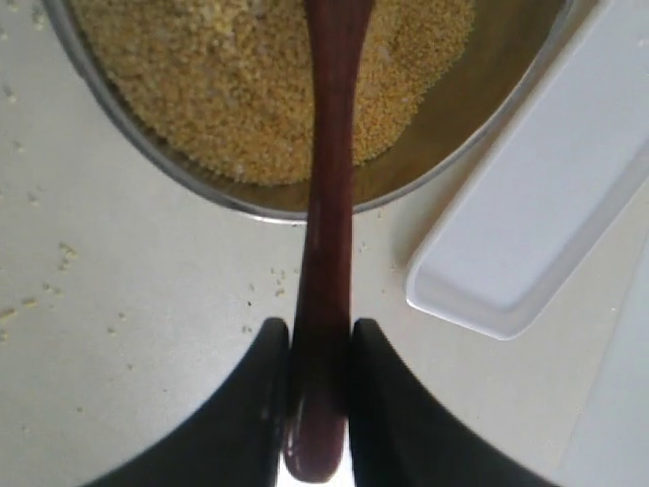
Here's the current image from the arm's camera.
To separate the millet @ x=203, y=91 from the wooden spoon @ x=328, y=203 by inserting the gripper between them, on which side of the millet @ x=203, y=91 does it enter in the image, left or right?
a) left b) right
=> b)
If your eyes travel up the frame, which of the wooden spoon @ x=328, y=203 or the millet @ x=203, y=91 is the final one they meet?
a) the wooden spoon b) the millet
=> b)
